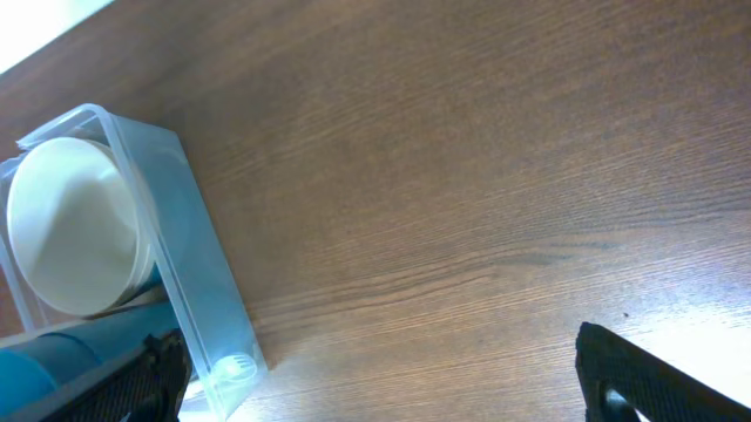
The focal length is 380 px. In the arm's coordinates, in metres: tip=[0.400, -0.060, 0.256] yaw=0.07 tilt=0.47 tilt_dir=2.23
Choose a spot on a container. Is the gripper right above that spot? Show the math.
Container: at (147, 150)
Spot straight below the gripper: (450, 235)
Offset right in the picture ~ -0.280 m
Offset up in the picture ~ 0.078 m
Picture right, in the arm's axes = (cos(yaw), sin(yaw)) = (cos(0.07), sin(0.07)) = (0.998, 0.070)
Picture up, in the arm's axes = (-sin(yaw), cos(yaw)) = (-0.070, 0.998)
Move = offset right * picture right + offset up * picture up = -0.280 * (0.998, 0.070) + 0.078 * (-0.070, 0.998) = (-0.285, 0.058) m
Target = tip + move = (0.400, -0.060) + (-0.285, 0.058) = (0.115, -0.002) m
Distance to move = sqrt((-0.285)**2 + 0.058**2) = 0.291 m
Lined up (within 0.02 m)? 0.291 >= 0.02, so no
